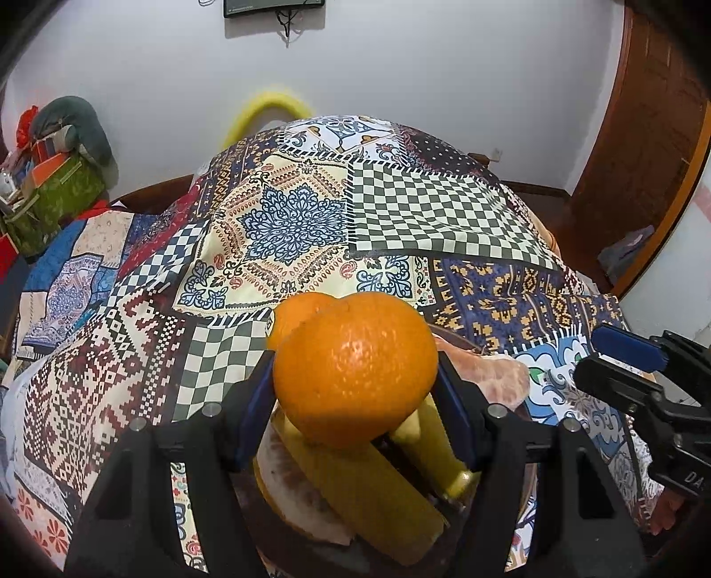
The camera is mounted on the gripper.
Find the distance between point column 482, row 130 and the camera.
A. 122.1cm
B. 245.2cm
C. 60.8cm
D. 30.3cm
A
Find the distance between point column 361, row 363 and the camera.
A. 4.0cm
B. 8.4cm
B
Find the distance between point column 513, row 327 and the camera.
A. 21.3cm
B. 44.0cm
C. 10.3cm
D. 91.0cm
A
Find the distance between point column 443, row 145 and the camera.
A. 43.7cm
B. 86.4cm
A
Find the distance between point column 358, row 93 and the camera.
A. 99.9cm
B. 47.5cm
A
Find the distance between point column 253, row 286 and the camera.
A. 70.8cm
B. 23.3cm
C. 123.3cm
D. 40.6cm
B
